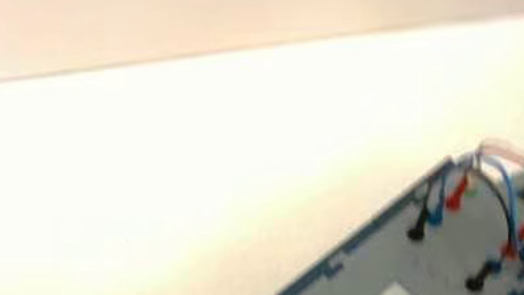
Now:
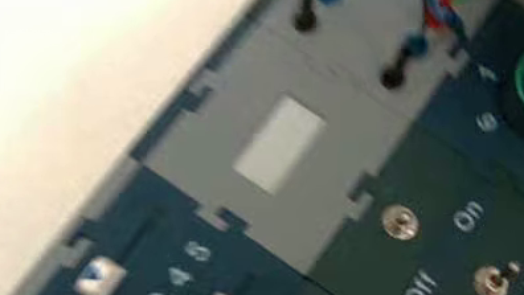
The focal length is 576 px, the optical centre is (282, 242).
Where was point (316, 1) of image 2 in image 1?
[427, 222]
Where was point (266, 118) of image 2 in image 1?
[380, 294]
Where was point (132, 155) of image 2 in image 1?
out of view
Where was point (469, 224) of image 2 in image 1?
out of view
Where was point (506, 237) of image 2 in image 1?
out of view
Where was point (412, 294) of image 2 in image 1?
out of view
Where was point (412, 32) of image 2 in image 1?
[495, 256]
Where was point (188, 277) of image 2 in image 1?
out of view
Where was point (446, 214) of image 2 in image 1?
out of view
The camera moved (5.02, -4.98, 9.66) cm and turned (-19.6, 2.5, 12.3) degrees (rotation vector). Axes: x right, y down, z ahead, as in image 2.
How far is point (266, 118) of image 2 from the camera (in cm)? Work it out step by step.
Match in image 1: (380, 294)
Lens distortion: small
With the camera's turn undone = (380, 294) rotated by (19.6, -2.5, -12.3) degrees = (345, 75)
Parallax in x = 345 - 266 = 79 px
Pixels from centre = 345 - 282 = 63 px
Depth = (focal length × move right - pixels from centre × move ahead) / parallax = (576 × 5.02 - 63 × 9.66) / 79 = (2891.52 - 608.58) / 79 = 2282.94 / 79 = 28.9 cm
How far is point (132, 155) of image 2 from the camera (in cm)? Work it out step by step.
Match in image 1: out of view, so can't triangulate
Depth by eye ≈ 28.6 cm
